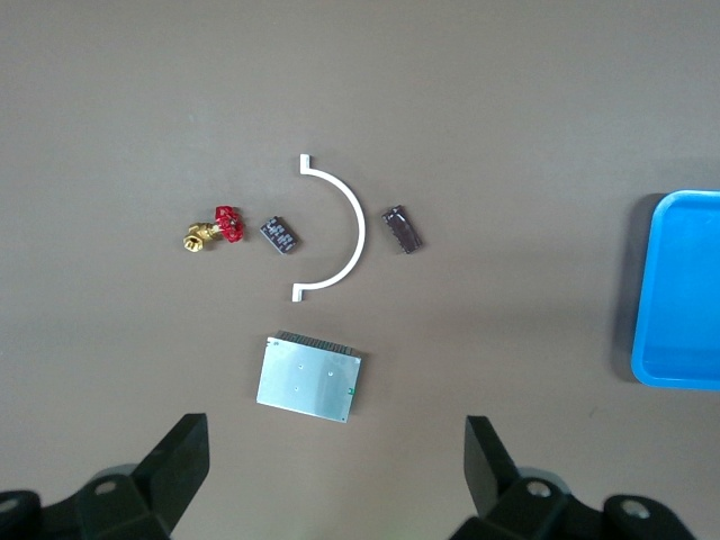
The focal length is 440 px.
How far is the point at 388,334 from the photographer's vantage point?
2.044 feet

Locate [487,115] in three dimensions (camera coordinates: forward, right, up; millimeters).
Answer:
(570, 163, 209)

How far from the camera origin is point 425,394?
2.083 feet

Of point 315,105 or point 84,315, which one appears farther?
point 84,315

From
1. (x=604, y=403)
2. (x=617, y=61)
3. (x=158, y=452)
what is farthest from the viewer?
(x=604, y=403)

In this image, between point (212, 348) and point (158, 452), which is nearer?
point (158, 452)

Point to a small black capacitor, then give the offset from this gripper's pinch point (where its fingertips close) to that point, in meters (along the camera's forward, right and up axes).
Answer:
(279,235), offset (0.416, -0.101, 0.114)

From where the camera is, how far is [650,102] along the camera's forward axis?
1.837ft

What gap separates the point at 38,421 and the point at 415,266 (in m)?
0.622

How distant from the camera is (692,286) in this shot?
0.593m

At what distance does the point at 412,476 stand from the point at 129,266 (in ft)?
1.703

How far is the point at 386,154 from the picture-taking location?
22.98 inches

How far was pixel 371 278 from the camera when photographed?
611 millimetres

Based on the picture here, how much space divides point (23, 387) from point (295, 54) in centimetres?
63.5

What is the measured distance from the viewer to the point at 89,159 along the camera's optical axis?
600mm

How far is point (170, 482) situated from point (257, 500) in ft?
2.080

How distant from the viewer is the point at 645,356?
23.97 inches

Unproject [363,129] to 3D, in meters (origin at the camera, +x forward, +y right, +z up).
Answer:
(0.580, 0.000, 0.193)
